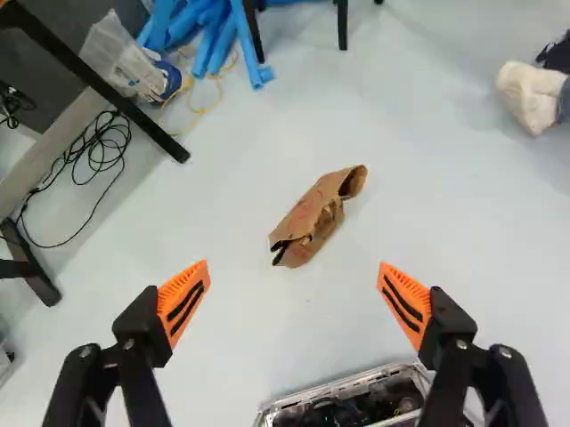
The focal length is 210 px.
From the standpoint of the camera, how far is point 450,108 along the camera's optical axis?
96.0 cm

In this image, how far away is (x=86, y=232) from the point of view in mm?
1010

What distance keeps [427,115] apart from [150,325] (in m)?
1.223

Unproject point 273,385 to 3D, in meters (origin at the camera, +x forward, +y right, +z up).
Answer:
(0.793, -0.072, -0.614)

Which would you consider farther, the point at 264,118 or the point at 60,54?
the point at 264,118

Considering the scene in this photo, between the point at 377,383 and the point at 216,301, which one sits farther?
the point at 216,301

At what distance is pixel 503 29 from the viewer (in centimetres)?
102.8

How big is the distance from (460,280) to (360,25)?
52.66 inches

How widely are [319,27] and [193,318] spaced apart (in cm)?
157.6

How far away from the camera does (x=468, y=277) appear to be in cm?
80.5

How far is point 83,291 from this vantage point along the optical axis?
3.101 feet

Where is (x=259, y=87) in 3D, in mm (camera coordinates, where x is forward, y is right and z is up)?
(1085, -171, 689)

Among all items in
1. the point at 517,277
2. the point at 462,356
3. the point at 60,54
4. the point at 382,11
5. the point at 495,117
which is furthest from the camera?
the point at 382,11

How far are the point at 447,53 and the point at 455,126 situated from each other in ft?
1.372

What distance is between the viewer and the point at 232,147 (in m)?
1.025

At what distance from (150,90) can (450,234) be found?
1.496 m

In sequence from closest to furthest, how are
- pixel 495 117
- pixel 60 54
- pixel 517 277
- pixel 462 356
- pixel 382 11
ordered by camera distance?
pixel 462 356 → pixel 60 54 → pixel 517 277 → pixel 495 117 → pixel 382 11

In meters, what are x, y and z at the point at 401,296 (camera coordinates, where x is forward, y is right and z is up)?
(0.143, 0.073, -0.050)

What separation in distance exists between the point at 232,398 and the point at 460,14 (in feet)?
6.914

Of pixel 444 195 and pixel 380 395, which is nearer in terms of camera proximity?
pixel 380 395

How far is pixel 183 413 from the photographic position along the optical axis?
0.799m

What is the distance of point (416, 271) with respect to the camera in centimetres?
82.9

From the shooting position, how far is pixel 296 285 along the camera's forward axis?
0.862 m
